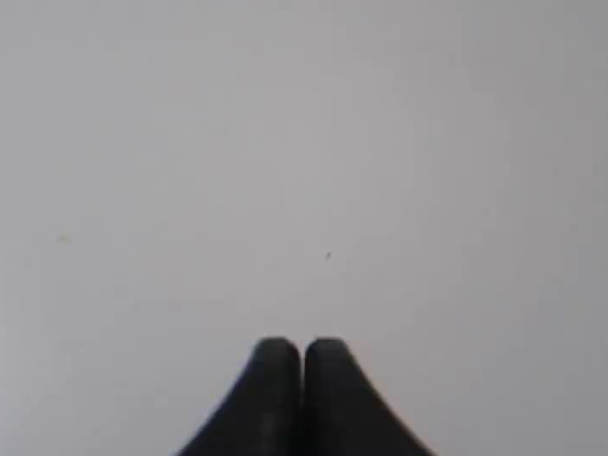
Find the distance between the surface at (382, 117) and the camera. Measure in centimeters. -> 32.4
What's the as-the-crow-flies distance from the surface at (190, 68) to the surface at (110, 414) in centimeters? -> 14.4
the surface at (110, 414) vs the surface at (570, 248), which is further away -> surface at (570, 248)
